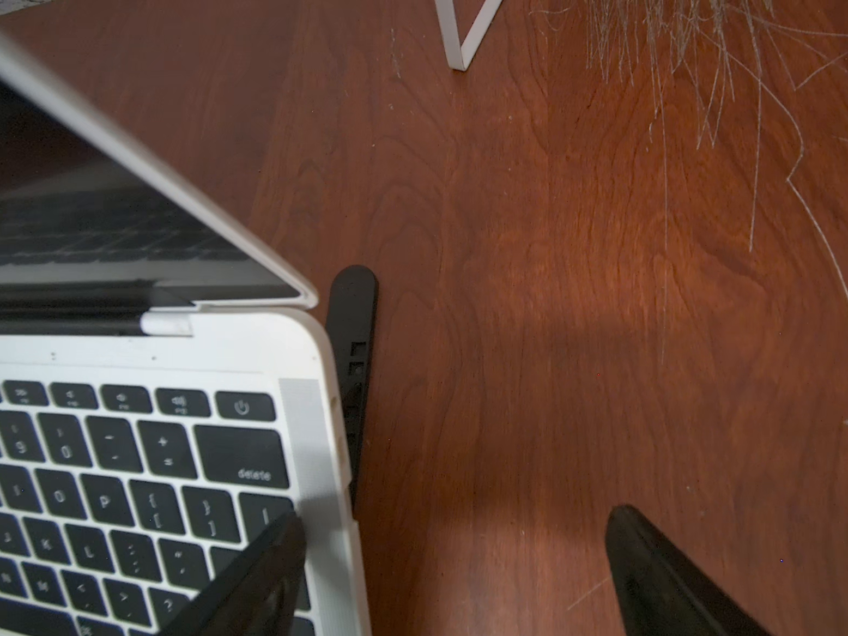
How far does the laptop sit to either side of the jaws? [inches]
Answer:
Left by 3.8 inches
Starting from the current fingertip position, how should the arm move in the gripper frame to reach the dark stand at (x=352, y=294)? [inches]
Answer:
Left by 2.7 inches, up by 0.0 inches and forward by 5.7 inches
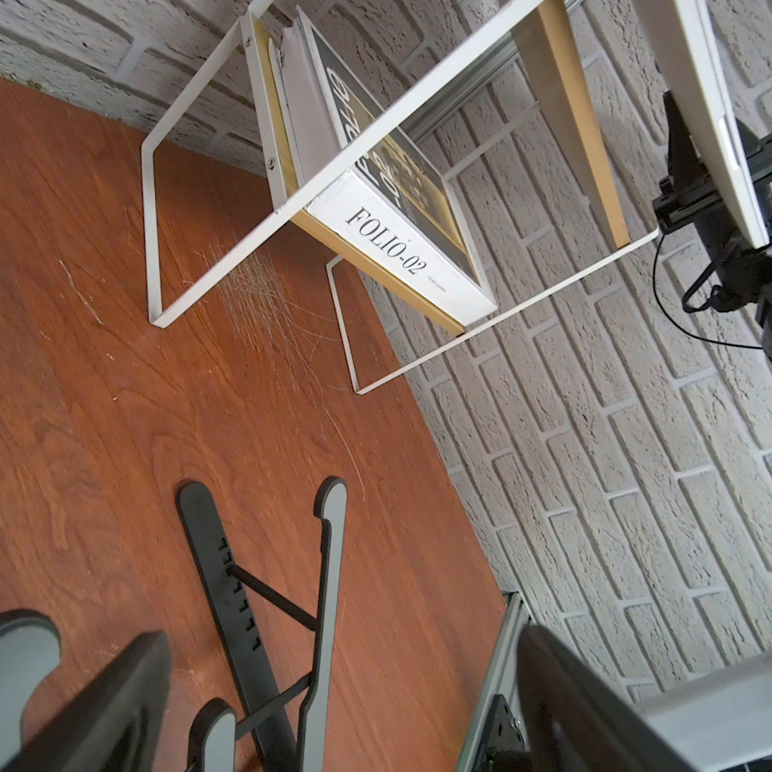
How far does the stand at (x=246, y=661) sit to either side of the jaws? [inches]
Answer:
Left by 2.9 inches
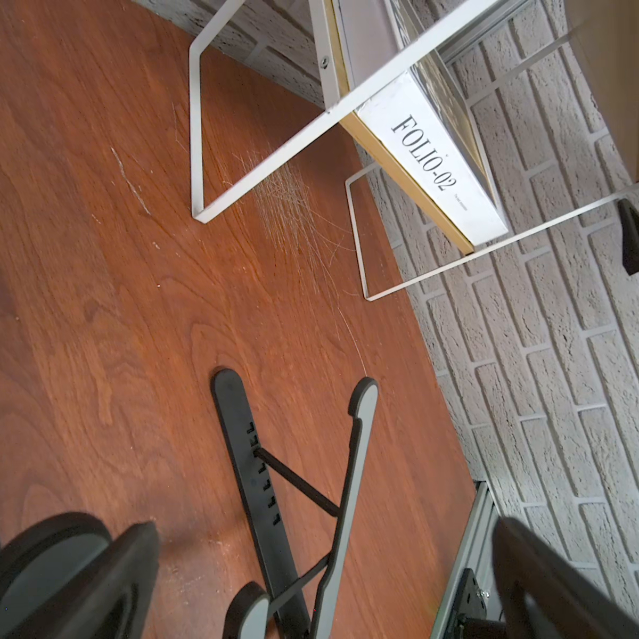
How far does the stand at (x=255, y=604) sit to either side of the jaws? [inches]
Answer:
Left by 1.4 inches
